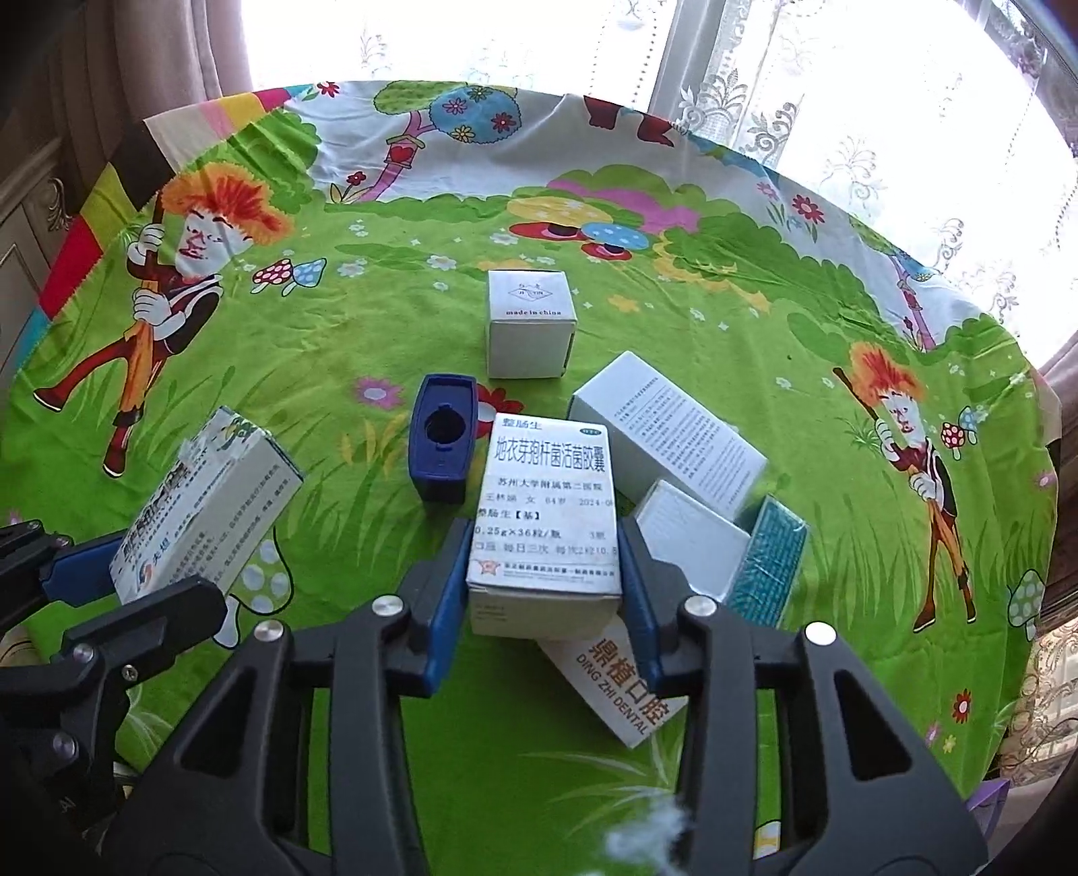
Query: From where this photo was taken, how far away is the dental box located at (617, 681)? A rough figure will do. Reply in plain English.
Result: The z-distance from the camera to the dental box located at (617, 681) is 13 cm.
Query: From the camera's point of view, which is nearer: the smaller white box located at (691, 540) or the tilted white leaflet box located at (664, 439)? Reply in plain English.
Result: In this photo, of the smaller white box located at (691, 540) and the tilted white leaflet box located at (664, 439), the one closer to the camera is the smaller white box.
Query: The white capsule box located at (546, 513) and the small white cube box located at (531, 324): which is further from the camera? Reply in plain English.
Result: Given the white capsule box located at (546, 513) and the small white cube box located at (531, 324), the farther one from the lens is the small white cube box.
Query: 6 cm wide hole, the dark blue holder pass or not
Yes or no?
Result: yes
